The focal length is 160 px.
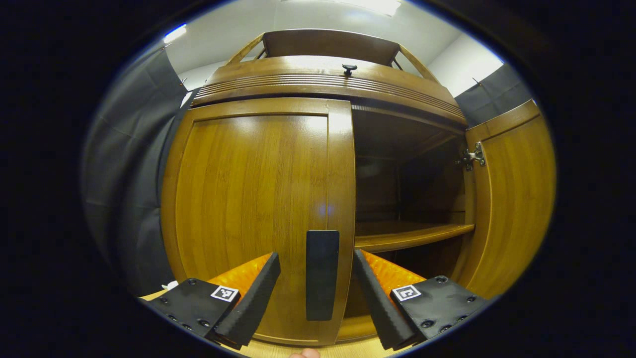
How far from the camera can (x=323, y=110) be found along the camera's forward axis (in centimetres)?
20.0

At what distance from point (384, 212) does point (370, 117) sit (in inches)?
16.76

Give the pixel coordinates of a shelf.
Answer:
[412, 236]

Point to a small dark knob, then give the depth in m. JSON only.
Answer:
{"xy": [349, 68], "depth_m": 0.207}

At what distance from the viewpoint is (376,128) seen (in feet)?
0.92

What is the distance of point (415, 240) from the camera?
0.18 metres

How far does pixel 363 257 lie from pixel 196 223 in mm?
207

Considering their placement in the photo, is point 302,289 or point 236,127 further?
point 236,127

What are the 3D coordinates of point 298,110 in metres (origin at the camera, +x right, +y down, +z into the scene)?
(-0.026, -0.110, 0.197)

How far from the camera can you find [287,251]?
0.17 meters

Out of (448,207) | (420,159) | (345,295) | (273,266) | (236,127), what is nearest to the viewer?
(273,266)

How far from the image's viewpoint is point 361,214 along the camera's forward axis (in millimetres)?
540

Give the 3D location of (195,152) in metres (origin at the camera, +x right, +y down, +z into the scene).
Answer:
(-0.175, -0.046, 0.176)

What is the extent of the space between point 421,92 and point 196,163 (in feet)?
1.38

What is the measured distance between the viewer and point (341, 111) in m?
0.20

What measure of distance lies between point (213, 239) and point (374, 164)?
0.54 meters

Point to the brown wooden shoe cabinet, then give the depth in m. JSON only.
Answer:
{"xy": [323, 89], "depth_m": 0.208}

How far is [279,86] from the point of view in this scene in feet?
0.68

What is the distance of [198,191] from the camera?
6.60 inches

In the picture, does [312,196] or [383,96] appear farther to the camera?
[383,96]
